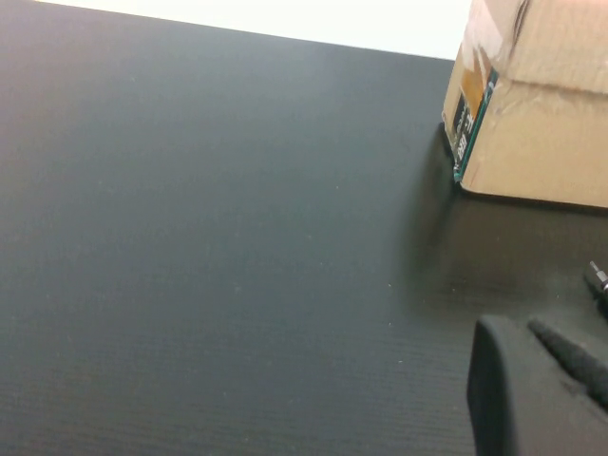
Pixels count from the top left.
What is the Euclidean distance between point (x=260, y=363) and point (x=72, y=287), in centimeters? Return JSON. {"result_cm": 10.0}
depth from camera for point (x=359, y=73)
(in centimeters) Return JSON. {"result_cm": 50.4}
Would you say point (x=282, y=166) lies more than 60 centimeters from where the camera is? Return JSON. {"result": false}
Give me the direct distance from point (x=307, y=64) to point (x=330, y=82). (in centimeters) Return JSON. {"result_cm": 3.5}
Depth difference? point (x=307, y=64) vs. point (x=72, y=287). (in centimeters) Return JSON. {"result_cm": 22.6}
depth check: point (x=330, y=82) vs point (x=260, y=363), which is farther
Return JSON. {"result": "point (x=330, y=82)"}
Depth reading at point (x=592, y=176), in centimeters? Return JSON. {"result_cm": 37.3}
